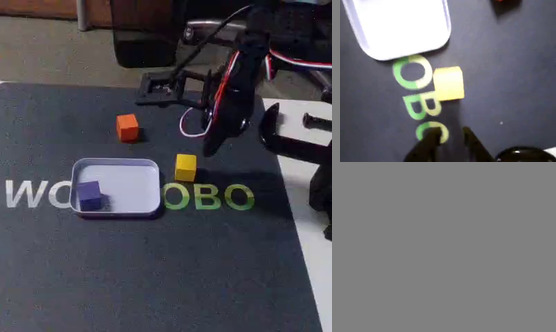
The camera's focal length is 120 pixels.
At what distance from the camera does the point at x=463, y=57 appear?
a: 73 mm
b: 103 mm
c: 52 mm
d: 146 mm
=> b
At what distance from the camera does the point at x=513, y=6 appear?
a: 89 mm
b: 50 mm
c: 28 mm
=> a
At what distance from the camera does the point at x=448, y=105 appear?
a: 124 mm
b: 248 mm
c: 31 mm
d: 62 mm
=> a
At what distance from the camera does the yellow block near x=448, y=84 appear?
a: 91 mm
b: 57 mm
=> a
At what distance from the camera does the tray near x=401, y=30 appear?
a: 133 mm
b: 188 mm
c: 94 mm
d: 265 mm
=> c
